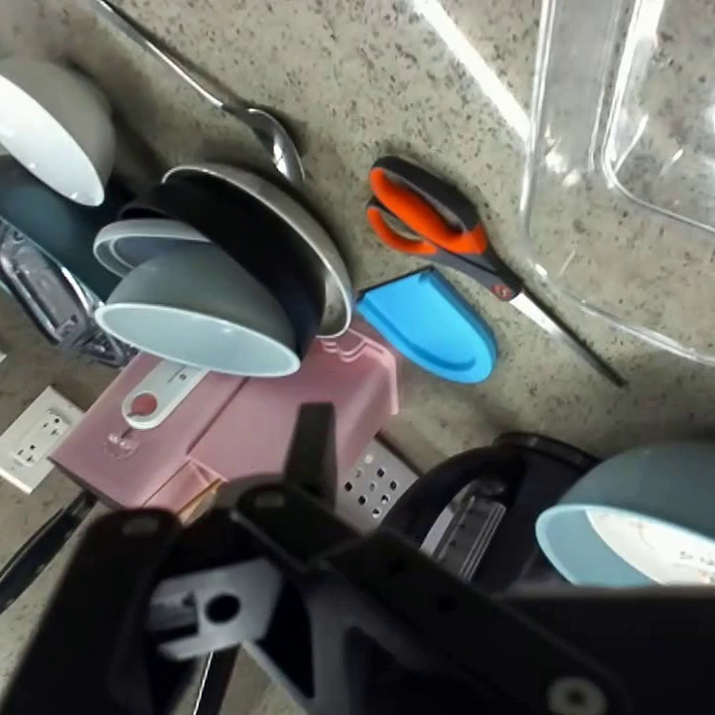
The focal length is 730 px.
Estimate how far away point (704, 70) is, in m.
0.276
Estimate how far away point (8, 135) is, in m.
0.558
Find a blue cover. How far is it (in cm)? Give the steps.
Location: (416, 309)
Opposite edges: (388, 282), (485, 378)
Apparent size = √((485 - 388)² + (378 - 282)²) = 136 px
True size ≈ 10.0 cm
Depth = focal length · true size / apparent size = 730 · 10.0 / 136 = 53.7 cm
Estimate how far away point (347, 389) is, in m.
0.611
